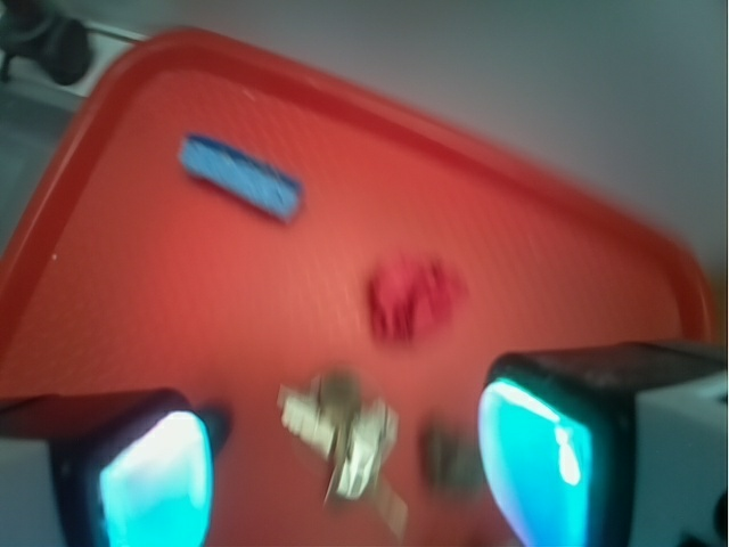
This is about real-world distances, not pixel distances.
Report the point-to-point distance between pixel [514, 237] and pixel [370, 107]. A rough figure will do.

~11 centimetres.

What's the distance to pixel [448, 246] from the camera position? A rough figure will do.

~22 centimetres.

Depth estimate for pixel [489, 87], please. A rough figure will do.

~23 centimetres.

